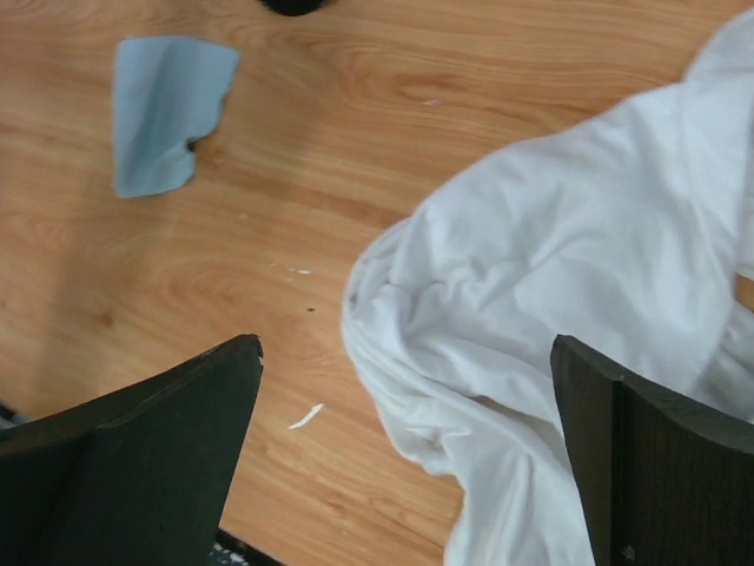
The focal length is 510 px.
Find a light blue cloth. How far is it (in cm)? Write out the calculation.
Location: (173, 71)
Edges: (175, 37), (175, 188)
Apparent span = 188 - 37 = 151 px
Real span ≈ 12.8 cm
Distance = focal length × real span / apparent span = 510 × 12.8 / 151 = 43.2 cm
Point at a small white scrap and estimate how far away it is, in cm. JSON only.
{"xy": [319, 406], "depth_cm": 36.9}
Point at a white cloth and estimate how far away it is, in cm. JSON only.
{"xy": [746, 171], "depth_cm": 26.0}
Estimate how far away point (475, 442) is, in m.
0.305
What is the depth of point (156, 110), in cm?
42.3
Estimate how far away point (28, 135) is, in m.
0.474
